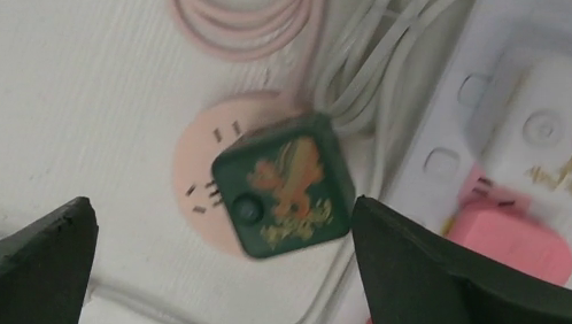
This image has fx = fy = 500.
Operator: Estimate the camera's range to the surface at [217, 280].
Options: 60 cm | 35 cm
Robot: 35 cm
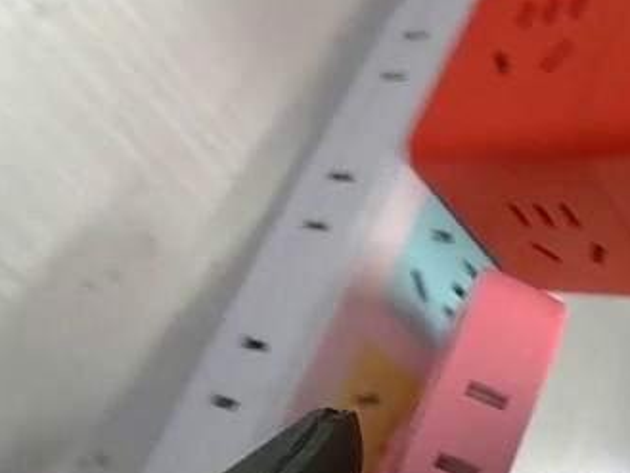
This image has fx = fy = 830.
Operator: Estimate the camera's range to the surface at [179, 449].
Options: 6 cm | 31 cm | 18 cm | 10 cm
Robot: 18 cm
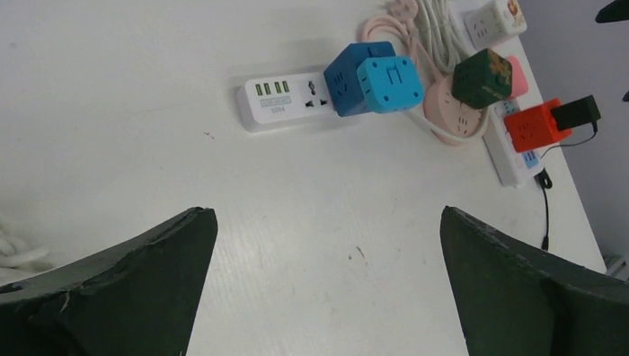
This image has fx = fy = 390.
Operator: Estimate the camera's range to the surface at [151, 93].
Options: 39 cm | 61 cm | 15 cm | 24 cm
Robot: 39 cm
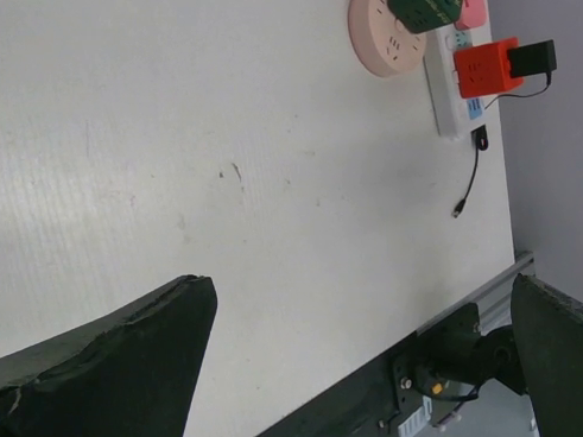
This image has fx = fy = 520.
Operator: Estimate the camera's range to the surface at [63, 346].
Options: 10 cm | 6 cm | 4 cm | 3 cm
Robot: 10 cm
